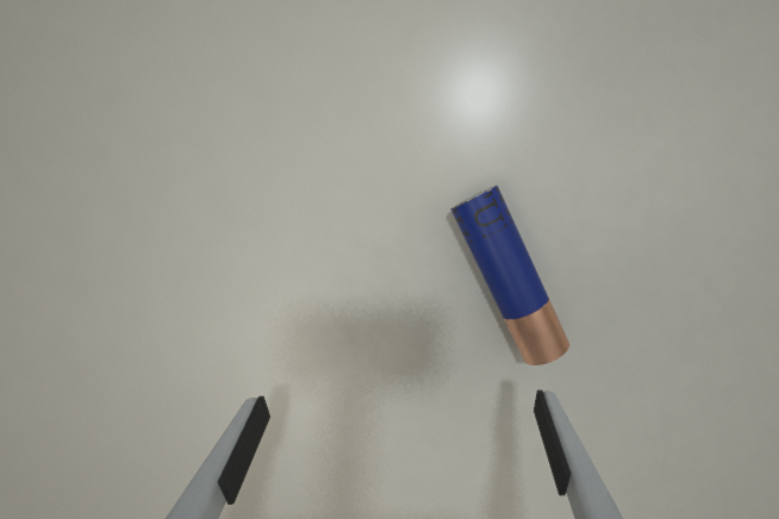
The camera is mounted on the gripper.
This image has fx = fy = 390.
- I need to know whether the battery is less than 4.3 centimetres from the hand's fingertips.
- no
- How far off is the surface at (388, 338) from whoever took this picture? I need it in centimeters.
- 15.9 centimetres from the camera.
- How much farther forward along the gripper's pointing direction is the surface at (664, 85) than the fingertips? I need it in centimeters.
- Approximately 6.7 centimetres.
